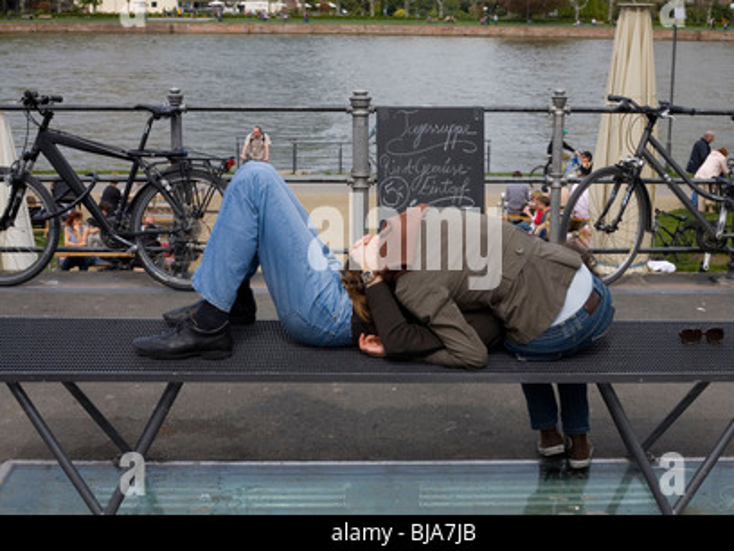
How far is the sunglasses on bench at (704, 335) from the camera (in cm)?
410.2
